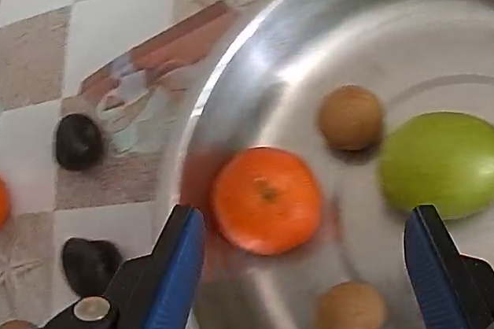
Depth to the green fruit at pixel 453,164, please. Measure in cm. Answer in a sentence.
The green fruit at pixel 453,164 sits about 15.5 cm away.
Tell me how far into the scene the steel bowl sits, measured from the camera. Measure in cm. Tell me briefly.
21.0 cm from the camera.
I need the width of the brown fruit at pixel 352,115. Measure in cm. Tell me briefly.
Roughly 2.6 cm.
how far apart the brown fruit at pixel 352,115 and the green fruit at pixel 453,164
Measure in cm. Tell me briefly.
Straight line: 4.5 cm.
